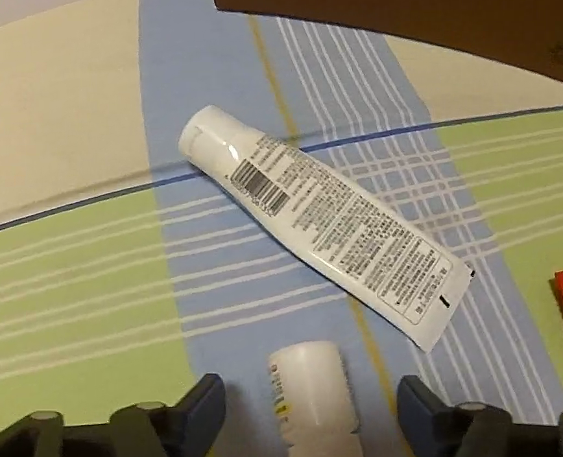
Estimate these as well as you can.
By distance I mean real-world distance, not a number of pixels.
the spot at pixel (207, 72) → the spot at pixel (469, 368) length ... 19.9 cm
camera-to-spot at pixel (207, 72) distance ... 25.6 cm
viewer distance to the spot at pixel (274, 111) ... 24.3 cm
the spot at pixel (543, 357)/the spot at pixel (117, 86) farther from lens ... The spot at pixel (117, 86)
Euclidean the spot at pixel (543, 357)–the spot at pixel (117, 86) ... 25.4 cm
lens-to-spot at pixel (469, 368) distance ... 18.1 cm
sensor-to-spot at pixel (502, 200) distance ... 22.3 cm
distance between the spot at pixel (274, 111) and the spot at pixel (502, 200) ... 12.3 cm
